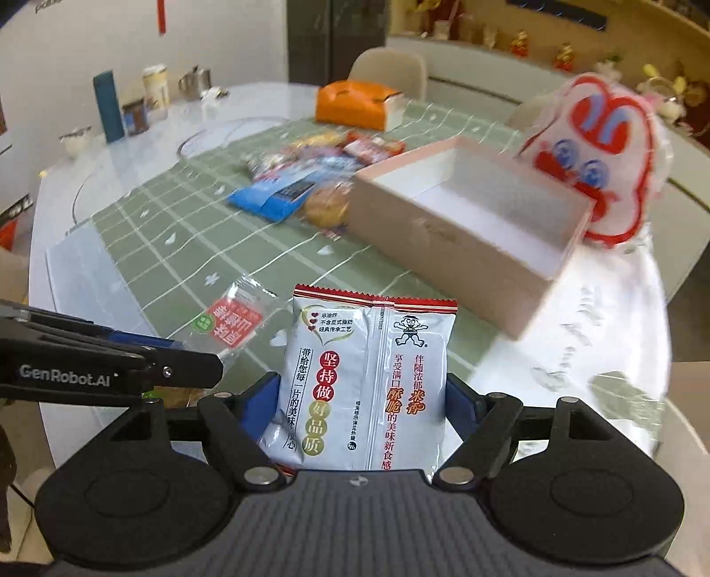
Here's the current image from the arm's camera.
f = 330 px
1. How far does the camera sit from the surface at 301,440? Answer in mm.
About 110 millimeters from the camera.
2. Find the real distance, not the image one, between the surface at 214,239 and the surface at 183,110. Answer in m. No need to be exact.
Around 0.80 meters, point to point.
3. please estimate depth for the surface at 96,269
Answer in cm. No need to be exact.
The depth is 29 centimeters.
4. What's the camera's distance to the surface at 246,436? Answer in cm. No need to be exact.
The surface at 246,436 sits about 7 centimeters away.
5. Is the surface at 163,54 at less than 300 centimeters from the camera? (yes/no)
yes
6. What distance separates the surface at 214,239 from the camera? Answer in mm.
Approximately 322 millimeters.
